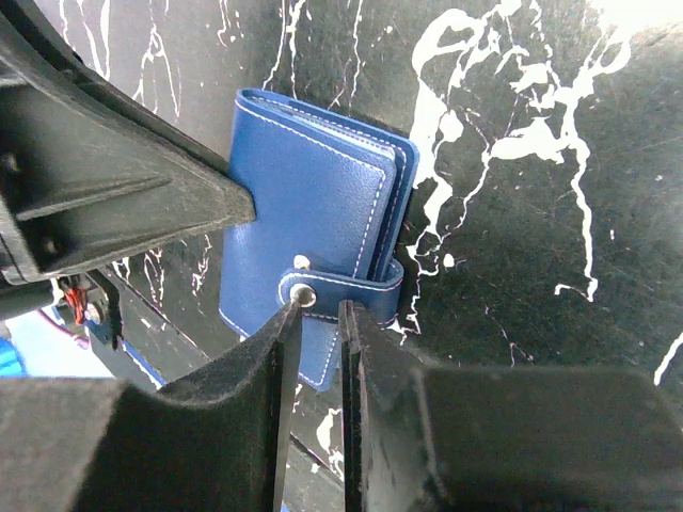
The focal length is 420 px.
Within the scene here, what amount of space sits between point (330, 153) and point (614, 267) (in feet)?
0.291

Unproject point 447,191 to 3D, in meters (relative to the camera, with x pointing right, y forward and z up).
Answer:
(0.034, 0.134, 0.022)

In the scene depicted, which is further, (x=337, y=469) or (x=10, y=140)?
(x=337, y=469)

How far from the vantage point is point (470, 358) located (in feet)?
0.488

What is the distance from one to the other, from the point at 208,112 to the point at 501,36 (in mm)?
131

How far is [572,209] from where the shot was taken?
0.373 feet

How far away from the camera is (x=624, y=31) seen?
0.095m

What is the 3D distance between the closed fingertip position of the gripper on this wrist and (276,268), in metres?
0.031

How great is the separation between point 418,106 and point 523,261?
0.189ft

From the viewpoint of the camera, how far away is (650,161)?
0.328ft

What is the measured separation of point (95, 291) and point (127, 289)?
4.2cm

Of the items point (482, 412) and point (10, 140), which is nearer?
point (482, 412)

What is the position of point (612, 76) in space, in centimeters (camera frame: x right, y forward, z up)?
(6.5, 9.9, 4.4)

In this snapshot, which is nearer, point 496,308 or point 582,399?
point 582,399

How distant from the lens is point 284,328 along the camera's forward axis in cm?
11.4

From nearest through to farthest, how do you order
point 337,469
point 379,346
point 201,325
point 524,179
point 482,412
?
point 482,412 < point 379,346 < point 524,179 < point 337,469 < point 201,325

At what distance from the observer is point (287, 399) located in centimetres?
11.7

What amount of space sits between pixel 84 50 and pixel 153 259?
0.418 ft

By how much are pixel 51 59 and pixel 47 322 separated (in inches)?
16.96

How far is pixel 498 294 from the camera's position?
0.134 meters

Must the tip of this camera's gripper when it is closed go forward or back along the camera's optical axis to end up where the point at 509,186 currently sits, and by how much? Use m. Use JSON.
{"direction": "back", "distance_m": 0.027}

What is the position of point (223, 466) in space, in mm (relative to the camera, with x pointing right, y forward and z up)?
(-16, 57, -28)

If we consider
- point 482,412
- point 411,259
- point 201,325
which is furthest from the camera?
point 201,325

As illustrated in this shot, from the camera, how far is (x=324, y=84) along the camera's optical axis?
0.149m

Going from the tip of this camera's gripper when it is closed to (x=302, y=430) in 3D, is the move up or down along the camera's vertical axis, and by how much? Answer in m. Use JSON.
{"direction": "down", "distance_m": 0.076}

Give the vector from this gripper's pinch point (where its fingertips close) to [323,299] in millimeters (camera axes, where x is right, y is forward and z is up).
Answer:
(1, 5, 2)

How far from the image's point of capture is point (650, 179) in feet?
0.332
